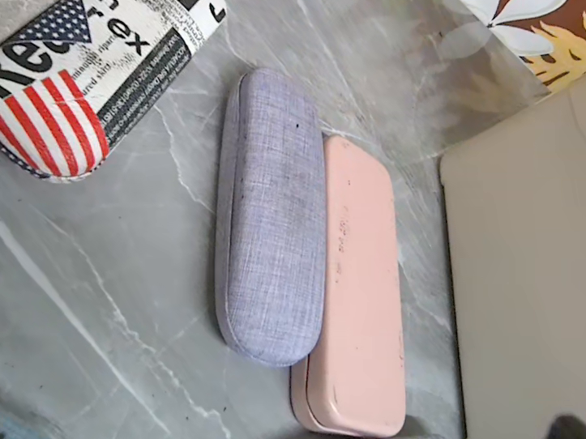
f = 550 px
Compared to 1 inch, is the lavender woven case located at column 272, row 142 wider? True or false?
true
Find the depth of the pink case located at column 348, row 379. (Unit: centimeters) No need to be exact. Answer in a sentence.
The pink case located at column 348, row 379 sits 29 centimeters from the camera.
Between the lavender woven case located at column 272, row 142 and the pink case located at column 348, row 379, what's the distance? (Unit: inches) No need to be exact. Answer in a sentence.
The distance of the lavender woven case located at column 272, row 142 from the pink case located at column 348, row 379 is about 5 inches.
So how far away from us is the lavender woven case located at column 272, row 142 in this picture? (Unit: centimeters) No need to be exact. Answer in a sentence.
In camera coordinates, the lavender woven case located at column 272, row 142 has a depth of 30 centimeters.
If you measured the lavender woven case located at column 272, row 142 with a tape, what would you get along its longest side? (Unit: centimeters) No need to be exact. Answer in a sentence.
The real-world length of the lavender woven case located at column 272, row 142 comes to approximately 15 centimeters.
